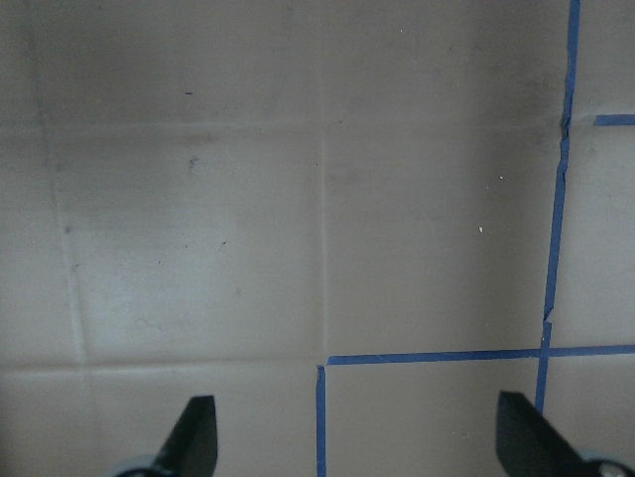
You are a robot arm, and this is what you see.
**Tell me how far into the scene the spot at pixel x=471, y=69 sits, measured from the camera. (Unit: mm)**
About 406 mm.

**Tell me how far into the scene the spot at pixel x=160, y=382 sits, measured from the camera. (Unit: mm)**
About 463 mm.

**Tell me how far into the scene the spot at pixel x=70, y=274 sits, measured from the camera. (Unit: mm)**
About 434 mm.

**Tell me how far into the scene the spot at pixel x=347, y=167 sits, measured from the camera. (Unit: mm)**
About 422 mm.

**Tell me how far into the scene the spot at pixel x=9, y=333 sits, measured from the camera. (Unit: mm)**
About 444 mm.

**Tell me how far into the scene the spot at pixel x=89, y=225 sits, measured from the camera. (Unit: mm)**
About 425 mm.

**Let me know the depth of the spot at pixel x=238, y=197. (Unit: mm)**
About 425 mm.

